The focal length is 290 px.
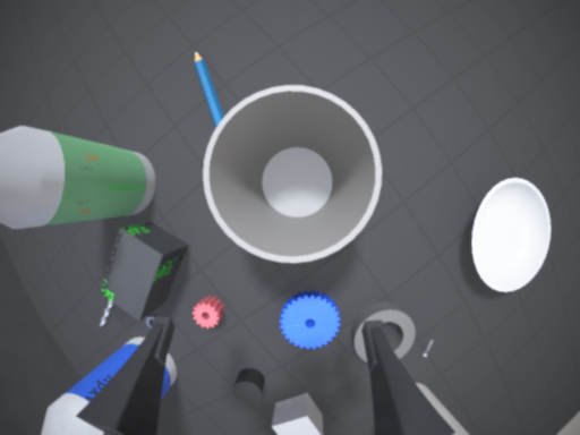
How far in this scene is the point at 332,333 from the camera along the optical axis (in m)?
0.220

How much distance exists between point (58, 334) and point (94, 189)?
25.8cm

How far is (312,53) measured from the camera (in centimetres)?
22.0

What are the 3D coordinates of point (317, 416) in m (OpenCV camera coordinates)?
(0.027, 0.191, 0.228)

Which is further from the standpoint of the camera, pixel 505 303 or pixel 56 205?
pixel 505 303

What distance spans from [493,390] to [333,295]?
0.793 feet

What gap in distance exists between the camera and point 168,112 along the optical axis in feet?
0.755

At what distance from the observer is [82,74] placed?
233mm

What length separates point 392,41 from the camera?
214 mm

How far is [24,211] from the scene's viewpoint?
0.339 feet

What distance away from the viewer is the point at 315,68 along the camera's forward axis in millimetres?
220

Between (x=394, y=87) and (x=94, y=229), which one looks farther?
(x=94, y=229)

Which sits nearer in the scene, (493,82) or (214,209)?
(214,209)

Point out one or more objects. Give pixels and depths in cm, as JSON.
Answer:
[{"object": "bottle", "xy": [68, 179], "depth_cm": 12.8}, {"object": "pencil", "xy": [209, 90], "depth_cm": 21.8}, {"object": "cylinder", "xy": [248, 385], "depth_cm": 21.9}, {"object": "cup", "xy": [292, 173], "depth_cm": 22.4}, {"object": "box", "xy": [142, 269], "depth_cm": 18.9}, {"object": "gear", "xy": [306, 310], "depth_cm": 21.9}]

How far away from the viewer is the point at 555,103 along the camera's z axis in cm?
20.4

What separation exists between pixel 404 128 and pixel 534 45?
0.223 meters

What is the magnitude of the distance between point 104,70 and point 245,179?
0.216 m

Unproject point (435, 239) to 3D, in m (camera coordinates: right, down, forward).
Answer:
(0.125, 0.019, 0.224)
